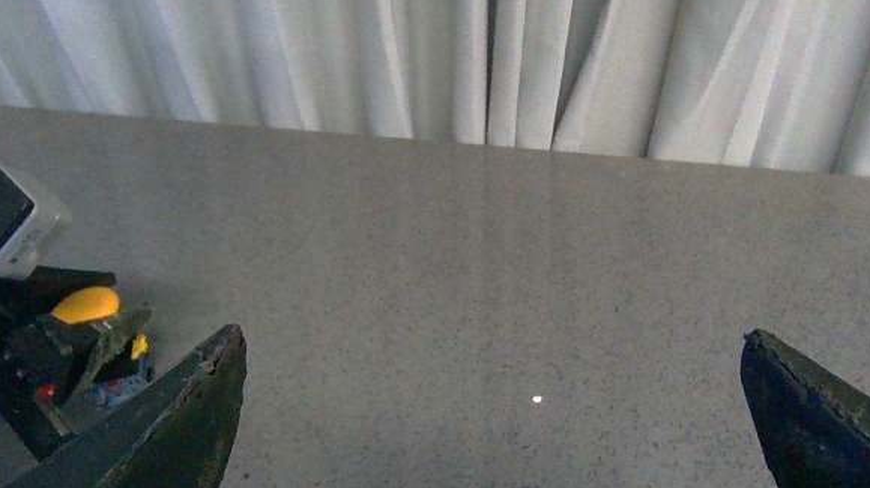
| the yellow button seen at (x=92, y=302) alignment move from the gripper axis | 8.3 in to the left, then 5.8 in down |
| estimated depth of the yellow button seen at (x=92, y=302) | 13.4 in |
